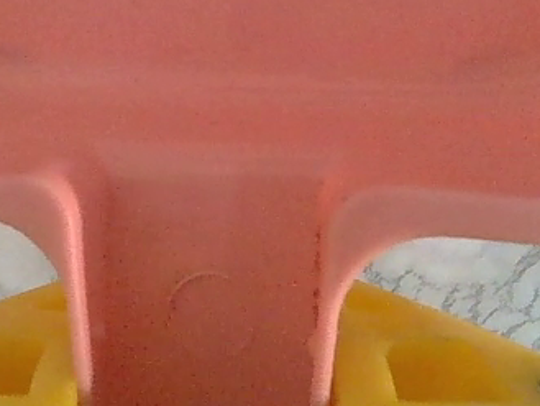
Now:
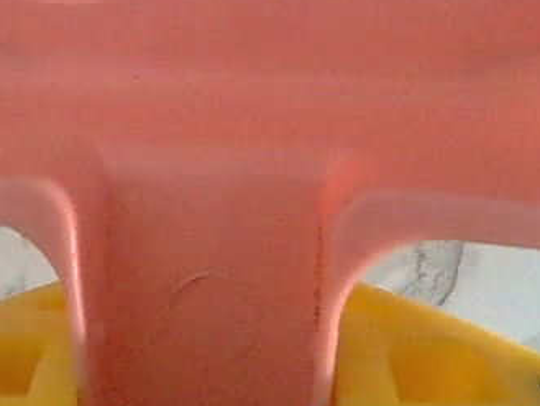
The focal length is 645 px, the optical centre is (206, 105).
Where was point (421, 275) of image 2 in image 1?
hidden
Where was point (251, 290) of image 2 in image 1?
moved
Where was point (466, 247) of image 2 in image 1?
hidden
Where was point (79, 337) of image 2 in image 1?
moved
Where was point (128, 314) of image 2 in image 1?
moved
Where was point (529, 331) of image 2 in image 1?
hidden
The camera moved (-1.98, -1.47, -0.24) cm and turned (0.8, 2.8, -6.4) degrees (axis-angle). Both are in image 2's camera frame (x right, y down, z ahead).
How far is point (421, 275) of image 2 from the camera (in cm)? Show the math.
Same point in image 1: hidden, so can't triangulate
Depth by eye ≈ 12.6 cm
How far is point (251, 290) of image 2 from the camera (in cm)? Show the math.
Same point in image 1: it moved, so can't triangulate
Depth by eye ≈ 6.5 cm
